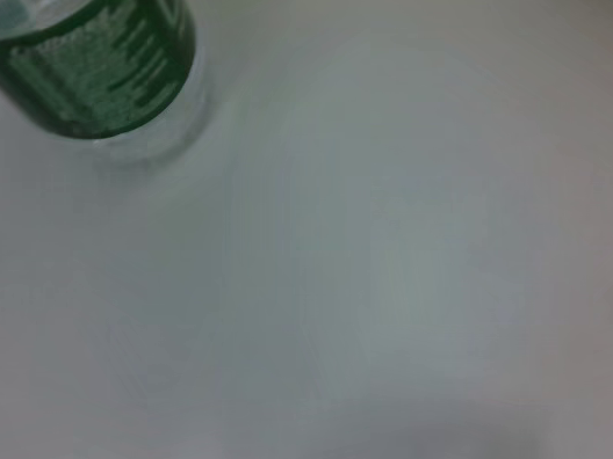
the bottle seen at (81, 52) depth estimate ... 0.163 m.
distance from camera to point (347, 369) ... 0.203 m.
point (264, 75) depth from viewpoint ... 0.232 m.
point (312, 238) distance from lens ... 0.215 m.
